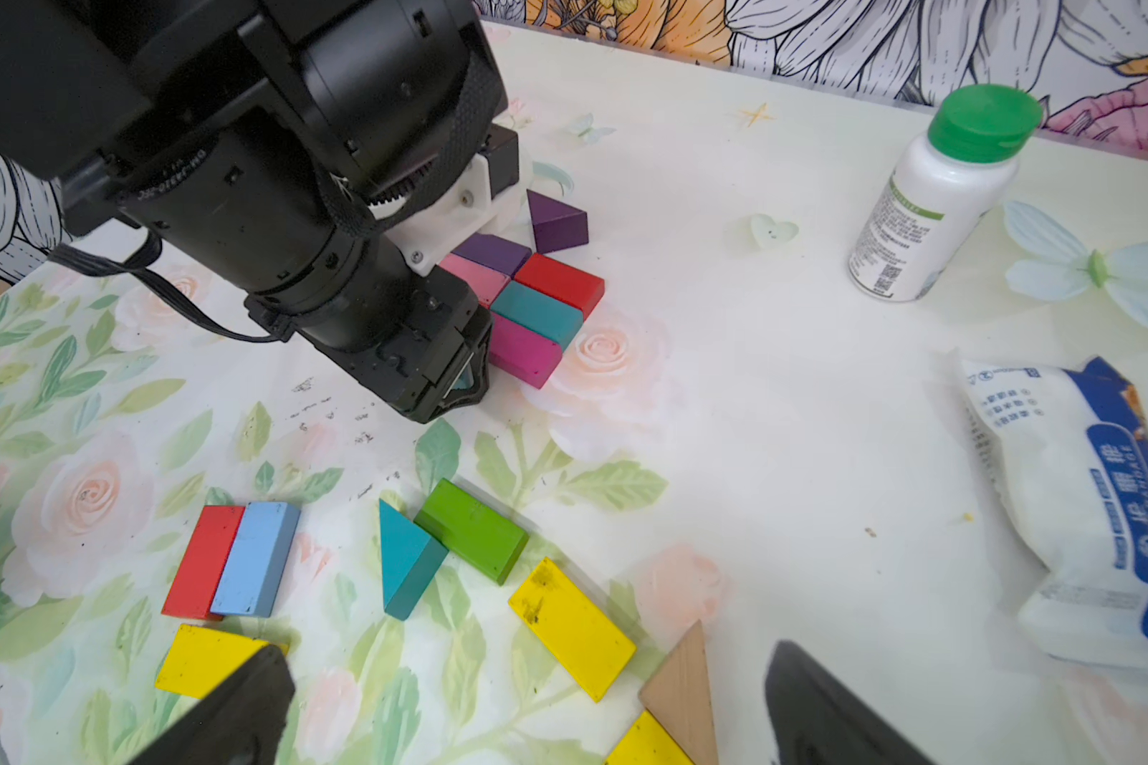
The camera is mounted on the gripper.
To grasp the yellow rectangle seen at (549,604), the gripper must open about 1.2 inches.
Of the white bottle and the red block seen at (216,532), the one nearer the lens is the white bottle.
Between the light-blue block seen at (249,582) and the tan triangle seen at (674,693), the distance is 9.0 inches.
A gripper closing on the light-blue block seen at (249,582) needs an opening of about 1.3 inches.
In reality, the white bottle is 2.0 inches wide.
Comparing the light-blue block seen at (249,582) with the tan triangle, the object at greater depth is the light-blue block.
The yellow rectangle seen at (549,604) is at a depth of 9.4 inches.
